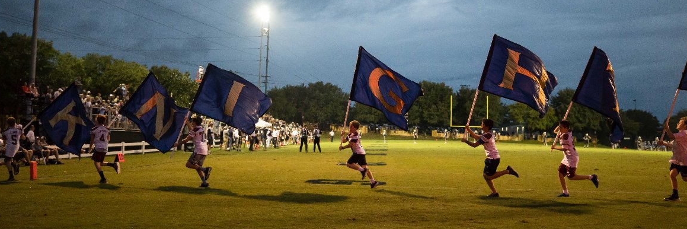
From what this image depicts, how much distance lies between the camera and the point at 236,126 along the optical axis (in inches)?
588

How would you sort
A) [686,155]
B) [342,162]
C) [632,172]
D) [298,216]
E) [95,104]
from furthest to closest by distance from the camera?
1. [95,104]
2. [342,162]
3. [632,172]
4. [686,155]
5. [298,216]

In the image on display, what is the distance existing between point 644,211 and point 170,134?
12.4 meters

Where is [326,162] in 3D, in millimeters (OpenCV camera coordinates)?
(-884, 2431, 27556)

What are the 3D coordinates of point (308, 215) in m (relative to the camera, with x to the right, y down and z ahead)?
(-0.65, 1.85, 10.00)

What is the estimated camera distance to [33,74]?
26.0 meters

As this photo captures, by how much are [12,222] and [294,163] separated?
17759mm

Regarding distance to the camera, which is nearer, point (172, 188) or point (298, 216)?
point (298, 216)

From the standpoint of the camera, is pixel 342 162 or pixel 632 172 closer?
pixel 632 172

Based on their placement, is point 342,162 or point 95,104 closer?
point 342,162

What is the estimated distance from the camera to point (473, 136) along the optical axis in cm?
1239

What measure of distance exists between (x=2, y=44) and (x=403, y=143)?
179 ft

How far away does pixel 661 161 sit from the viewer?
35172mm

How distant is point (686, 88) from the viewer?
1341cm

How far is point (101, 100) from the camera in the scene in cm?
3509

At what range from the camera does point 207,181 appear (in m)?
16.3

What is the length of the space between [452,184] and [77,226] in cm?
1093

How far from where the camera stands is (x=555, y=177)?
19.7 m

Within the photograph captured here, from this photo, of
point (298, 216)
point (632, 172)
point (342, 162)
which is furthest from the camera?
point (342, 162)

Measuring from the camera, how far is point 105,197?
486 inches

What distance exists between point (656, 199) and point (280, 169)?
13481mm

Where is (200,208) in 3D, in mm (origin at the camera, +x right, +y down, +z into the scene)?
(-2855, 1868, 10714)

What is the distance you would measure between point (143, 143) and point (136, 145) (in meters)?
1.22
